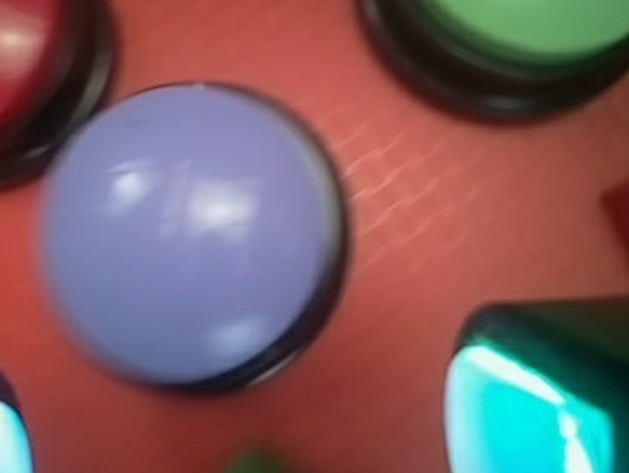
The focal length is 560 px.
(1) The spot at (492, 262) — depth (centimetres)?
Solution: 18.1 centimetres
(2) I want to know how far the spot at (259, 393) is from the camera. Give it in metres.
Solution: 0.176 metres
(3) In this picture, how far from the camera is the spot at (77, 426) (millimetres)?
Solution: 174 millimetres
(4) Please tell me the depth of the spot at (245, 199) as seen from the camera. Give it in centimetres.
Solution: 14.6 centimetres
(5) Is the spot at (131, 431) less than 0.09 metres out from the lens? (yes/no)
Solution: no
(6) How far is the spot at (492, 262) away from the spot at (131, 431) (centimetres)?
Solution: 12.4 centimetres
